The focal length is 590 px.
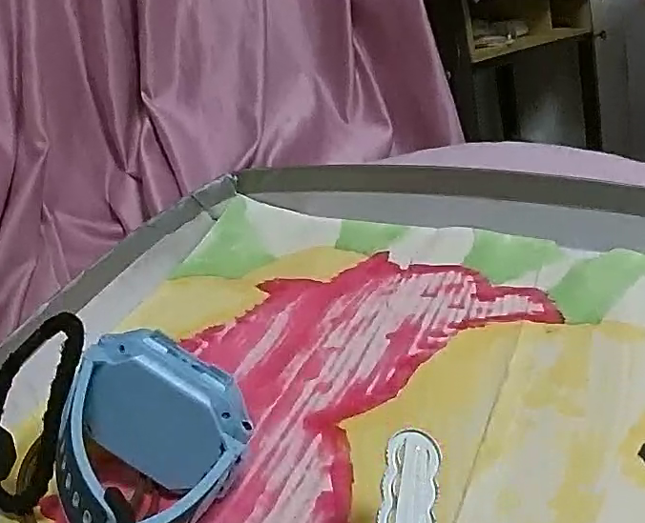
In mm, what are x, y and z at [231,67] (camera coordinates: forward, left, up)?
(816, 134, 287)

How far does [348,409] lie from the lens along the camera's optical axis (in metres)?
0.19

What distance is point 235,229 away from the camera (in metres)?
0.33

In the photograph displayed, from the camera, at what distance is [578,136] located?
183.1cm

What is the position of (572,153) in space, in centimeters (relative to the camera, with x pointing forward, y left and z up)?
(42.3, -18.8, 9.2)

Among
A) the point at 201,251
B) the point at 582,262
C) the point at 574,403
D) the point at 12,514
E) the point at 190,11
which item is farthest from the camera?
the point at 190,11

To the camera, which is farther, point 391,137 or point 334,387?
point 391,137

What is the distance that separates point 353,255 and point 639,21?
5.955 ft

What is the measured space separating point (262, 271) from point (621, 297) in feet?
0.55

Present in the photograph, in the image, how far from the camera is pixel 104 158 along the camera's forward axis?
0.77 metres

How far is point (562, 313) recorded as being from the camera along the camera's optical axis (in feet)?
0.71

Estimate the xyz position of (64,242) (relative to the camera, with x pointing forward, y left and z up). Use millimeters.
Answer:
(674, 315, 38)

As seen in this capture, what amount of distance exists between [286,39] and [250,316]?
71.3 centimetres

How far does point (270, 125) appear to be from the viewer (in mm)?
805

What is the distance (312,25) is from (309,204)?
648 mm

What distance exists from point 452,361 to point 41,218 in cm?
44.4

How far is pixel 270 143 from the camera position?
782mm

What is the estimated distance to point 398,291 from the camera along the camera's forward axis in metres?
0.25

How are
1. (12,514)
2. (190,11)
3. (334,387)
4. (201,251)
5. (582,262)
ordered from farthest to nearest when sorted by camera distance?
(190,11) > (201,251) > (582,262) > (334,387) > (12,514)

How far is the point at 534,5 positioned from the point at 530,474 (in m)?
1.30

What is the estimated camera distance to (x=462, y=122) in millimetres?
905

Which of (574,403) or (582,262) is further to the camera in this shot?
(582,262)

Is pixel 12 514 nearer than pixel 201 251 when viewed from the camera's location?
Yes
